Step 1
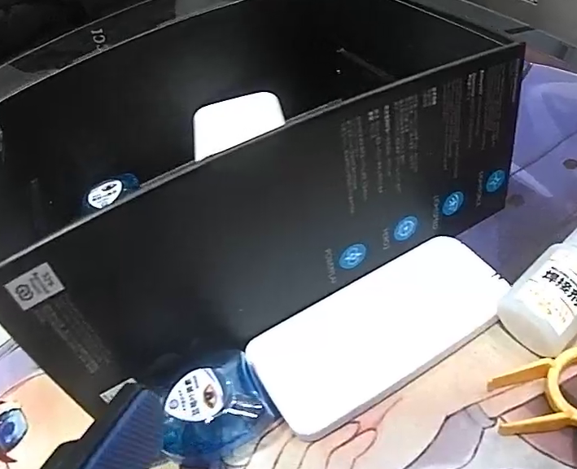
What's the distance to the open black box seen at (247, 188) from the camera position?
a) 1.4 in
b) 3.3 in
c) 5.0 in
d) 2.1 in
c) 5.0 in
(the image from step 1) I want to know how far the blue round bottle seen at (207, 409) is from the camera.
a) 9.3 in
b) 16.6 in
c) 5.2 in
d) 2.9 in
c) 5.2 in
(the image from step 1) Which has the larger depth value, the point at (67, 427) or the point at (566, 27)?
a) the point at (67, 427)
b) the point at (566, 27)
b) the point at (566, 27)
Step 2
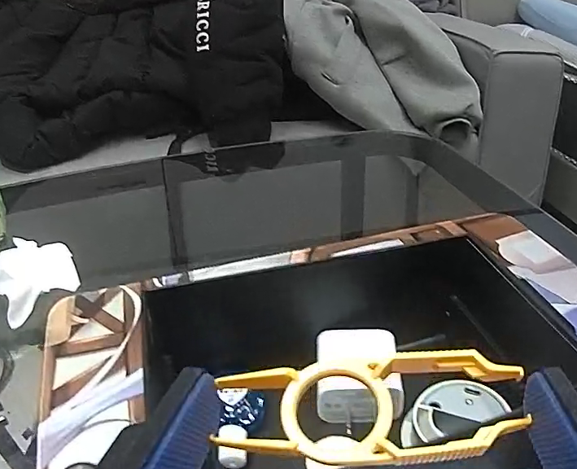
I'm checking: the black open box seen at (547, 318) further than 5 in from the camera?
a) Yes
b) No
a) Yes
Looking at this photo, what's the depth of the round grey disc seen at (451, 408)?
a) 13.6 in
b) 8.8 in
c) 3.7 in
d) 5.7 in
b) 8.8 in
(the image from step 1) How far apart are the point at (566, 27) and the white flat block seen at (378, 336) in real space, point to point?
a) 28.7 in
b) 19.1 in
a) 28.7 in
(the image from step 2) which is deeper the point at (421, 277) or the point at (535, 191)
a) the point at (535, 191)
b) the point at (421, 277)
a) the point at (535, 191)
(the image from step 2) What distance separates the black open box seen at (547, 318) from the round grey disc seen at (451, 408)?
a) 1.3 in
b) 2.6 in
b) 2.6 in
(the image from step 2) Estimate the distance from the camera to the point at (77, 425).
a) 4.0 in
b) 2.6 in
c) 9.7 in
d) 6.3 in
c) 9.7 in
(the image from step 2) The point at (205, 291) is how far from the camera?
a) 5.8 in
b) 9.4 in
b) 9.4 in
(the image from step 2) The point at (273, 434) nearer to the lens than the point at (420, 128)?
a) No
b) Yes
b) Yes
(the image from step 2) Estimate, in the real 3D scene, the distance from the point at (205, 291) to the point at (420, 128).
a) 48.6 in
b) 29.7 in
b) 29.7 in
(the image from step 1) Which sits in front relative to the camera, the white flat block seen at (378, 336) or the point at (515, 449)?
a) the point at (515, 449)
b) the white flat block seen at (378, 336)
a) the point at (515, 449)
